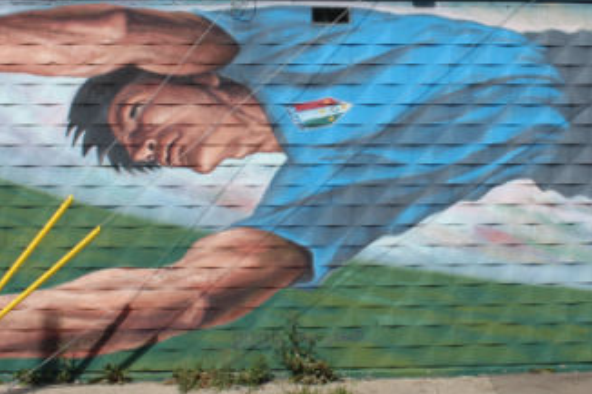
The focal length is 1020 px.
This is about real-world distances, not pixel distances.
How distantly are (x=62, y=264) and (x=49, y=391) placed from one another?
123 cm

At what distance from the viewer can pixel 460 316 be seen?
10.4m

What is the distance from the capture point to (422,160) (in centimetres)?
1042

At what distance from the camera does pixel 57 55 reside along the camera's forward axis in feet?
35.0

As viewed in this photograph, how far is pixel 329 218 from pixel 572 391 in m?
2.96

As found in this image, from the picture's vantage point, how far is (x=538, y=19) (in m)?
10.4

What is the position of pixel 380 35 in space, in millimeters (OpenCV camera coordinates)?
(870, -1664, 10455)

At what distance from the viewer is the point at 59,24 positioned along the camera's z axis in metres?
10.7

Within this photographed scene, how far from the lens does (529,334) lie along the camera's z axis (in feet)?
34.0

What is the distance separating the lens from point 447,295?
1037 centimetres

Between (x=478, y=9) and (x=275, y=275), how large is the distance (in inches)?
136

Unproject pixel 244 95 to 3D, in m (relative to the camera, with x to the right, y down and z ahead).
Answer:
(-0.51, -1.03, 10.53)

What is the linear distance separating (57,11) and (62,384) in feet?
12.2

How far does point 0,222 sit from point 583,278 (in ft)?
19.4

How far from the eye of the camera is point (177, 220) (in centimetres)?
1054

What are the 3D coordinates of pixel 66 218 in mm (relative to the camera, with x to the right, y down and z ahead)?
(-2253, 211, 10636)

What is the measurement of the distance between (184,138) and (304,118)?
122 cm

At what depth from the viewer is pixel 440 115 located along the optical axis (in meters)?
10.4
